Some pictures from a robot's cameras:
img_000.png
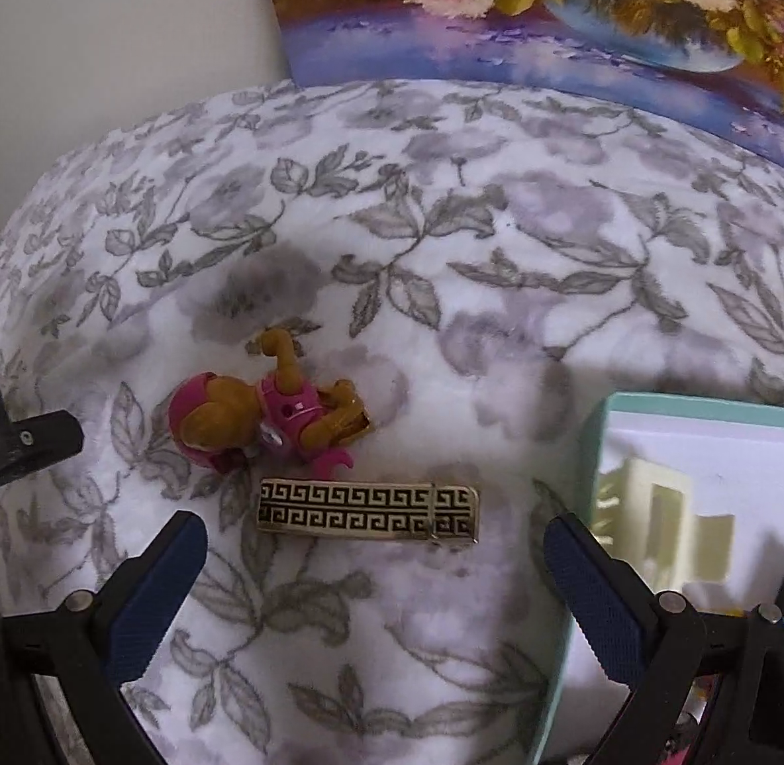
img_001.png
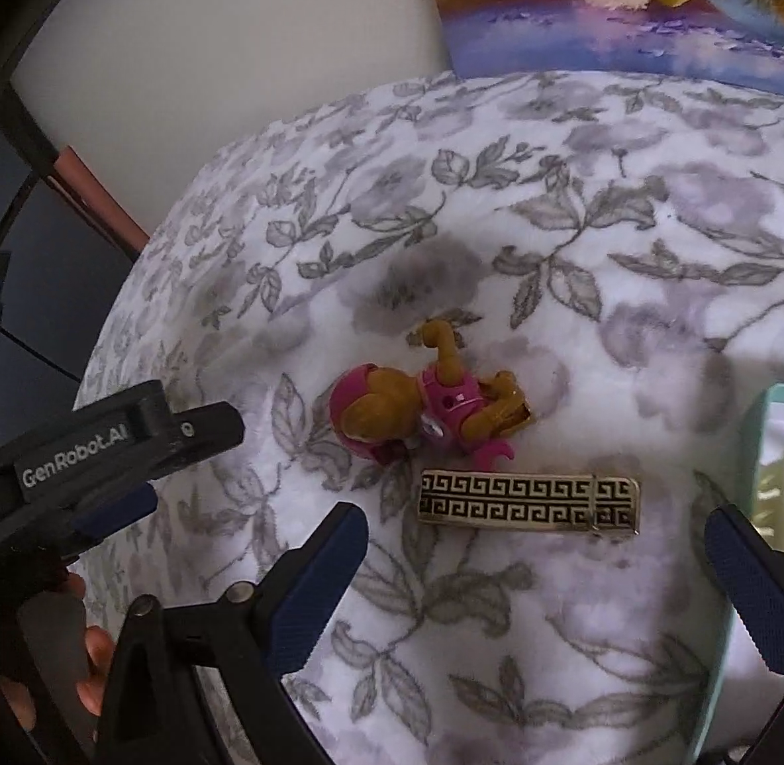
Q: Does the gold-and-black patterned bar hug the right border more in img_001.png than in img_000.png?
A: Yes
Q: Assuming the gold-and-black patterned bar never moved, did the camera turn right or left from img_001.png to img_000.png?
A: Right
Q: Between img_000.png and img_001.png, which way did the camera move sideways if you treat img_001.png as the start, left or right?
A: Right
